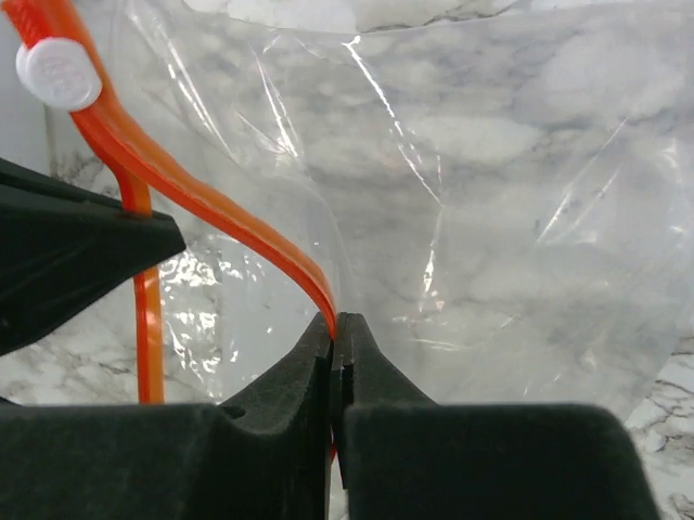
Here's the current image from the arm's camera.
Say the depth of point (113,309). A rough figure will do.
Close to 37 centimeters.

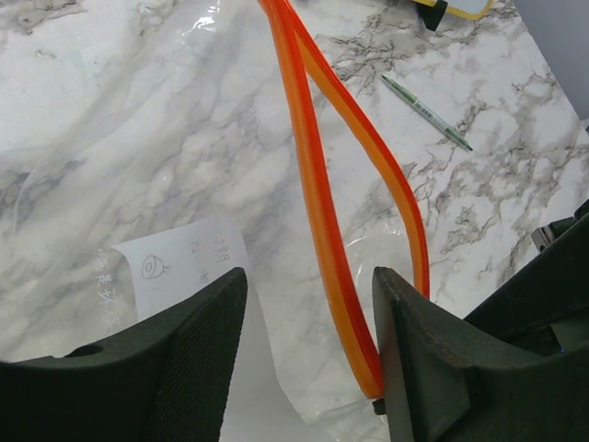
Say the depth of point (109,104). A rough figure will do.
Close to 32 centimeters.

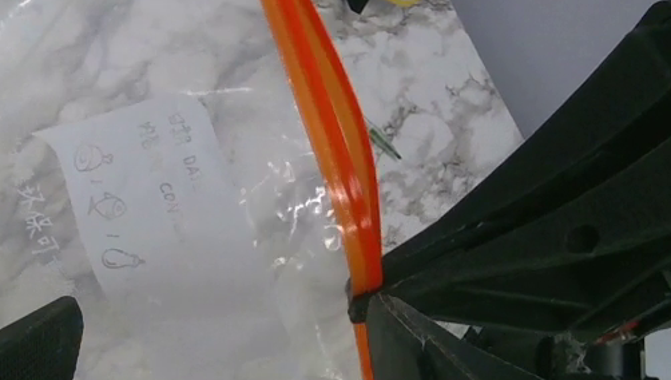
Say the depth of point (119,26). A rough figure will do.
Close to 41 centimeters.

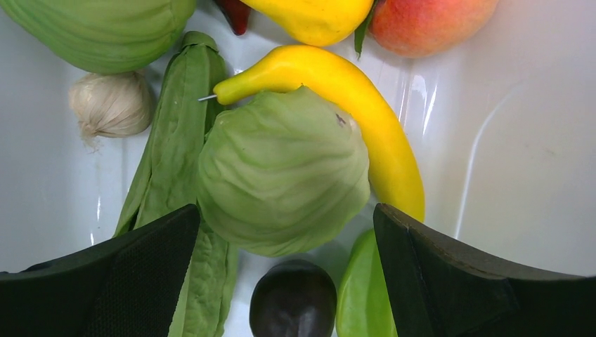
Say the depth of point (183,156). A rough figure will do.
Close to 18 centimeters.

